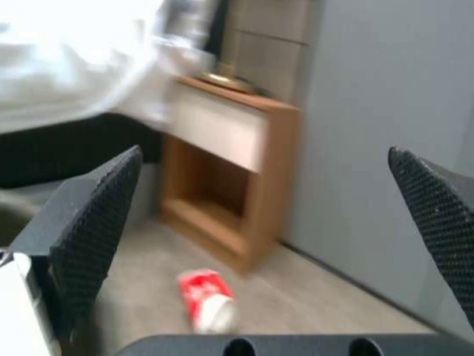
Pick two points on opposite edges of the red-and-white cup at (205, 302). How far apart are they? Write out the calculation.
Actual size ≈ 11.9 cm
Edges: (186, 309), (232, 294)
Size in pixels = √((232 − 186)² + (309 − 294)²) = 48 px
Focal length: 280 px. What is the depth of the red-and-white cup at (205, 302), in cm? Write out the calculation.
Depth = focal length × actual size ÷ size in pixels = 280 × 11.9 ÷ 48 = 69.4 cm
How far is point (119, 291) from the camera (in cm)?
77.1
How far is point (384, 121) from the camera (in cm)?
97.8
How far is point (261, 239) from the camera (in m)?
1.068
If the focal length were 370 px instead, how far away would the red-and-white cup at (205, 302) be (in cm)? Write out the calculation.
Depth = focal length × actual size ÷ size in pixels = 370 × 11.9 ÷ 48 = 91.7 cm
